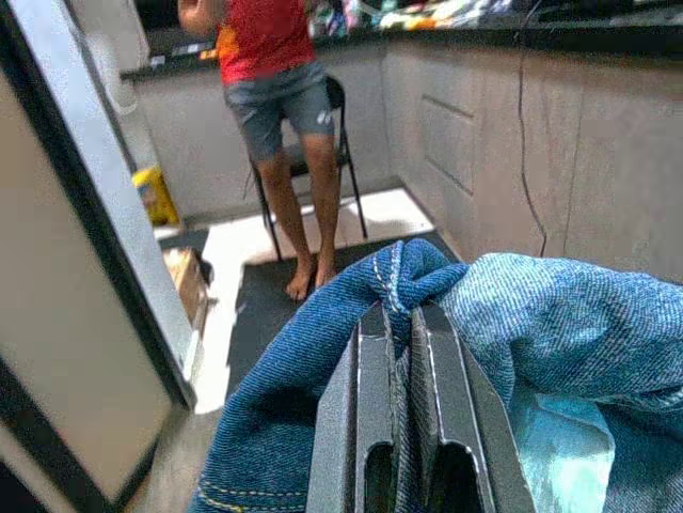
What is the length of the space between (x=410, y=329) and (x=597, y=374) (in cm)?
4.2

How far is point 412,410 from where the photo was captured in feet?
0.270

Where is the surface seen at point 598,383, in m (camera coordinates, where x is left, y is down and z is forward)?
(-0.055, 0.028, 0.095)

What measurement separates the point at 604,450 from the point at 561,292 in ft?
0.124

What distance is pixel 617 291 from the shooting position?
92mm

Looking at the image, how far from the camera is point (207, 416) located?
1.117m

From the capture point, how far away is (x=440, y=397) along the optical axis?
7.3 cm

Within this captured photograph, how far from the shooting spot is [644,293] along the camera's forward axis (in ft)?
0.305

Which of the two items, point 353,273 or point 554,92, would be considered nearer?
point 353,273

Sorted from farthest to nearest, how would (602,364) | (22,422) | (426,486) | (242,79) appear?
1. (242,79)
2. (22,422)
3. (602,364)
4. (426,486)

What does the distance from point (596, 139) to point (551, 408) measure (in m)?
0.839

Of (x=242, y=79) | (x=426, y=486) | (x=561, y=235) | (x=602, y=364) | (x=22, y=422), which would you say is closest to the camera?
(x=426, y=486)

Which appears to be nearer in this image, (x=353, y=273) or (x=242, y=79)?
(x=353, y=273)

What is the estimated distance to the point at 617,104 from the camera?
726 mm

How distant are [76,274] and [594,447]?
3.138ft

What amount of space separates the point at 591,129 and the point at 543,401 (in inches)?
33.51

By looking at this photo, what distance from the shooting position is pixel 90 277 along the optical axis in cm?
88.1

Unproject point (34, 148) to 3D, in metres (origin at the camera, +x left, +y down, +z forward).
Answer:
(0.568, -0.198, 0.786)

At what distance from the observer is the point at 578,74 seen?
80.6cm

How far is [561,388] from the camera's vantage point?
0.321ft

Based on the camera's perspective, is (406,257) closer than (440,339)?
No

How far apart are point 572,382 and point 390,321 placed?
43mm

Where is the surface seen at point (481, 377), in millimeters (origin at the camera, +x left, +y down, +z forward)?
(-24, 21, 77)
